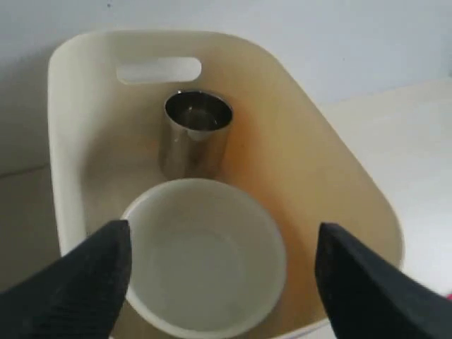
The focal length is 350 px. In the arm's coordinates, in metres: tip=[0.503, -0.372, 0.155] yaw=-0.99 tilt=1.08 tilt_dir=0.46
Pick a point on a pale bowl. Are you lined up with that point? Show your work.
Pale bowl: pixel (205, 261)
Where the gripper would land if lowered straight down: below the picture
Gap right in the picture ~ 0.018 m
Gap up in the picture ~ 0.060 m
Picture right, in the arm's axes = (cos(yaw), sin(yaw)) = (cos(-0.99), sin(-0.99)) = (0.549, -0.836)
Picture up, in the arm's axes = (-sin(yaw), cos(yaw)) = (0.836, 0.549)
Move = gap right * picture right + gap up * picture up = 0.018 * (0.549, -0.836) + 0.060 * (0.836, 0.549) = (0.060, 0.018) m
Target = tip + move = (0.503, -0.372) + (0.060, 0.018) = (0.563, -0.354) m
Distance to move = sqrt(0.060**2 + 0.018**2) = 0.063 m
Lined up (within 0.02 m)? 0.063 >= 0.02, so no
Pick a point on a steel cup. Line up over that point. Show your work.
Steel cup: pixel (194, 142)
Where the gripper would land if lowered straight down: below the picture
Gap right in the picture ~ -0.001 m
Gap up in the picture ~ 0.159 m
Picture right, in the arm's axes = (cos(yaw), sin(yaw)) = (cos(-0.99), sin(-0.99)) = (0.549, -0.836)
Picture up, in the arm's axes = (-sin(yaw), cos(yaw)) = (0.836, 0.549)
Move = gap right * picture right + gap up * picture up = -0.001 * (0.549, -0.836) + 0.159 * (0.836, 0.549) = (0.132, 0.088) m
Target = tip + move = (0.503, -0.372) + (0.132, 0.088) = (0.635, -0.284) m
Distance to move = sqrt(0.132**2 + 0.088**2) = 0.159 m
Lined up before moving (within 0.02 m)? 0.159 >= 0.02, so no
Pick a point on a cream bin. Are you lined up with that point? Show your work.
Cream bin: pixel (71, 106)
Where the gripper would land if lowered straight down: below the picture
Gap right in the picture ~ -0.100 m
Gap up in the picture ~ 0.147 m
Picture right, in the arm's axes = (cos(yaw), sin(yaw)) = (cos(-0.99), sin(-0.99)) = (0.549, -0.836)
Picture up, in the arm's axes = (-sin(yaw), cos(yaw)) = (0.836, 0.549)
Move = gap right * picture right + gap up * picture up = -0.100 * (0.549, -0.836) + 0.147 * (0.836, 0.549) = (0.068, 0.164) m
Target = tip + move = (0.503, -0.372) + (0.068, 0.164) = (0.571, -0.208) m
Distance to move = sqrt(0.068**2 + 0.164**2) = 0.178 m
Lined up (within 0.02 m)? 0.178 >= 0.02, so no
